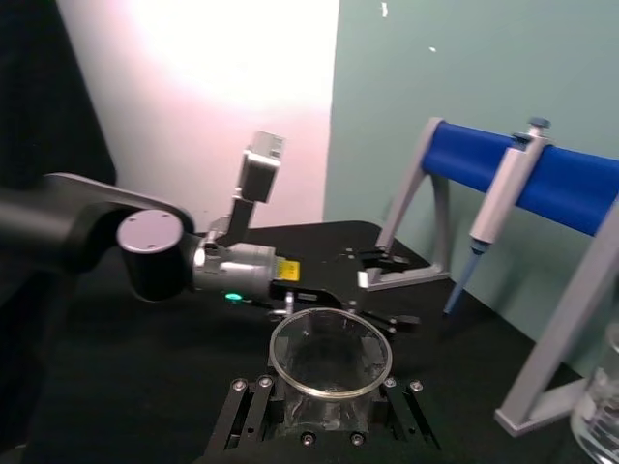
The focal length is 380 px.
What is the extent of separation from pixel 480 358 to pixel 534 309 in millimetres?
114

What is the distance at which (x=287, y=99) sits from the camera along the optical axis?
39.48 inches

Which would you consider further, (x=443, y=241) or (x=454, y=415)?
(x=443, y=241)

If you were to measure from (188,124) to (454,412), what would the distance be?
0.847 metres

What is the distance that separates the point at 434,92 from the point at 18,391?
1.002 meters

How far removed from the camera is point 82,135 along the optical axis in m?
0.699

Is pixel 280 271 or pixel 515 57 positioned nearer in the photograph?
pixel 280 271

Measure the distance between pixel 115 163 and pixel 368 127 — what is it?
620 millimetres

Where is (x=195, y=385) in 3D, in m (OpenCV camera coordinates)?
(-0.119, 0.164, 0.406)

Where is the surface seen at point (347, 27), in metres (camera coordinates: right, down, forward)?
(0.099, -0.501, 0.925)

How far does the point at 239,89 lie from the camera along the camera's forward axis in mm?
953

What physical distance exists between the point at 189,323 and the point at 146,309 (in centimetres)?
6.9

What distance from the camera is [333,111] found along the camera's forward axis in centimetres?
104.6

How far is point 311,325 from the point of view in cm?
17.3

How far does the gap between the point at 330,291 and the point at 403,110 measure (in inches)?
20.17

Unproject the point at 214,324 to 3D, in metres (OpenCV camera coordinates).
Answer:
(-0.123, 0.122, 0.504)

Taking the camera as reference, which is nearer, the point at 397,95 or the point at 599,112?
the point at 599,112

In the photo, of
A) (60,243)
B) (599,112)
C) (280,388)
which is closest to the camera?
(280,388)

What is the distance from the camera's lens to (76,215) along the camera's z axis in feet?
1.162

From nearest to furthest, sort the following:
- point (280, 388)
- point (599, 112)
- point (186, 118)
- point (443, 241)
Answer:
point (280, 388) < point (599, 112) < point (443, 241) < point (186, 118)

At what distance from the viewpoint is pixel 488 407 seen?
1.340 feet

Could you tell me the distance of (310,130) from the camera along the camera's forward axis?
1.061 m

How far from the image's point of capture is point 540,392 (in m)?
0.363
